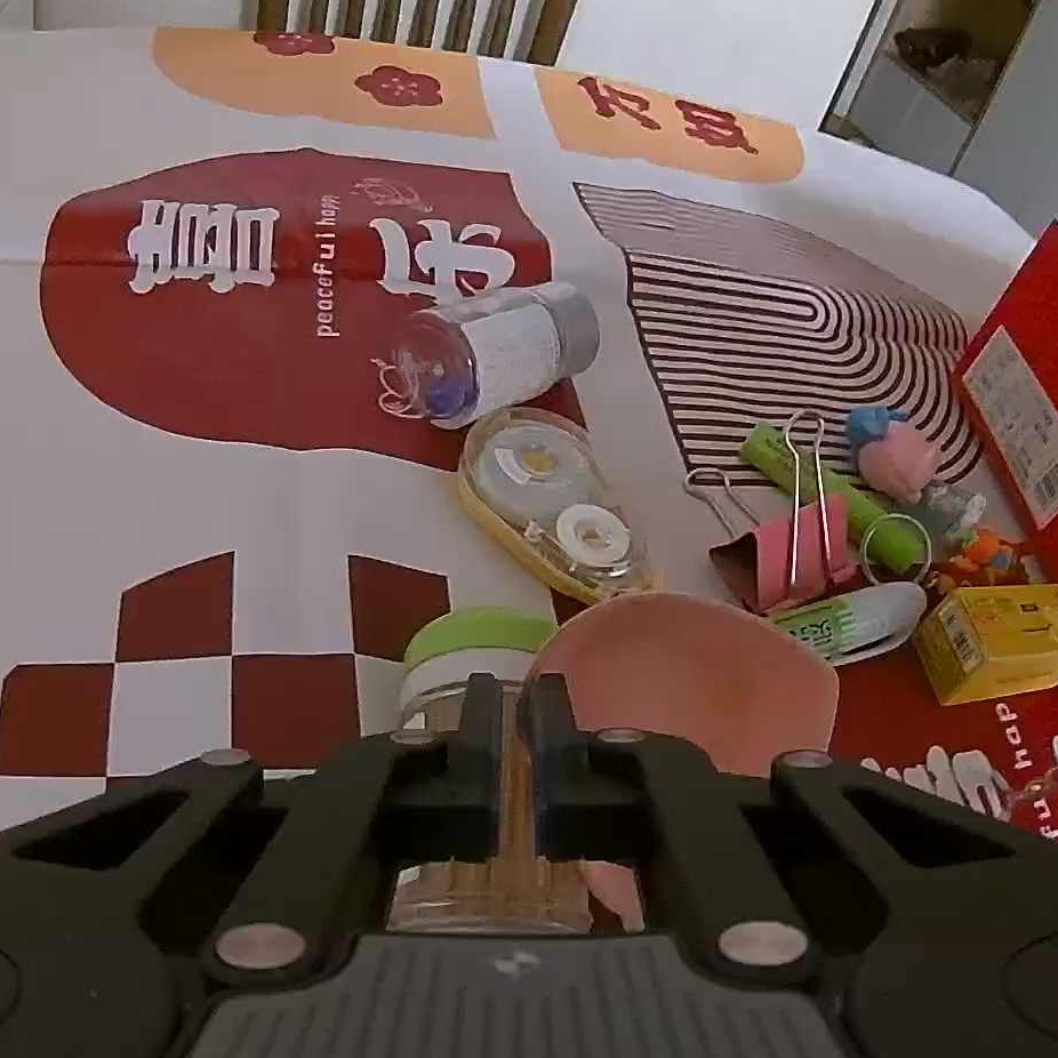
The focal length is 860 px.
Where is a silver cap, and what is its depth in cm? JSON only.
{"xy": [576, 327], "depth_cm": 30.6}
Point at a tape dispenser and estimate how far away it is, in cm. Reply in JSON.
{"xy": [555, 506], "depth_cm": 27.2}
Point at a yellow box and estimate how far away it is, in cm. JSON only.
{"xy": [1001, 642], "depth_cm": 25.6}
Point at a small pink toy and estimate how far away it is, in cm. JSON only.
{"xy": [892, 454], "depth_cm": 32.1}
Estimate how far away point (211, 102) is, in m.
0.43
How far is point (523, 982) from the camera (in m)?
0.05
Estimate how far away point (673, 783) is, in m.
0.09
